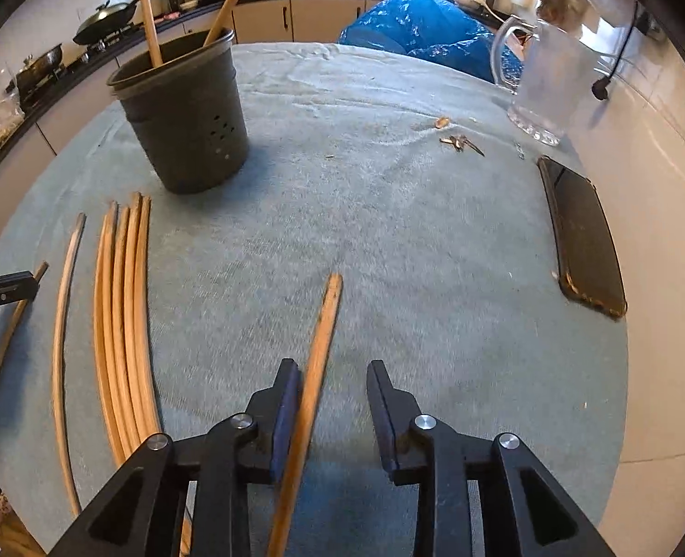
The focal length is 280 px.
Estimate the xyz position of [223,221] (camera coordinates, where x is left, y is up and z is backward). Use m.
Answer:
(0.074, 0.036, -0.162)

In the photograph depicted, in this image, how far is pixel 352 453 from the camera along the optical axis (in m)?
0.106

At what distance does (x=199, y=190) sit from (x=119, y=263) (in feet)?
0.246

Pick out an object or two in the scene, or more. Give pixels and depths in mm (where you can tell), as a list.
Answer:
- cloth-covered table (405, 229): 164 mm
- black phone (585, 238)
- blue bag (428, 21)
- darker chopstick (313, 390): 118 mm
- glass jug (548, 81)

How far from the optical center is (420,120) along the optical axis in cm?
22.6

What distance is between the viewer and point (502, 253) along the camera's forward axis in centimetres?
16.0

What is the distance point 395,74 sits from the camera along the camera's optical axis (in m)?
0.283

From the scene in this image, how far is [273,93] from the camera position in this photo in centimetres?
24.5

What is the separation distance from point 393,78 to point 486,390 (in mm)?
335

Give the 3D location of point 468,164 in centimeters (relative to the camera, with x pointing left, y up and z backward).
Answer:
(-10.2, 9.3, -20.0)

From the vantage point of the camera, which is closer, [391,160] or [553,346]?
[553,346]

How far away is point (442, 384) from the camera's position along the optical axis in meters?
0.123

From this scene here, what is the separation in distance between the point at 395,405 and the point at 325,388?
1.74 inches

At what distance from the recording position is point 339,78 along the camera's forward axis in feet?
0.873

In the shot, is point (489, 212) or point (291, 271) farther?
point (489, 212)

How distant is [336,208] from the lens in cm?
16.8

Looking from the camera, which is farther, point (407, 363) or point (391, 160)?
point (391, 160)

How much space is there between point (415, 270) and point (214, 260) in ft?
0.367
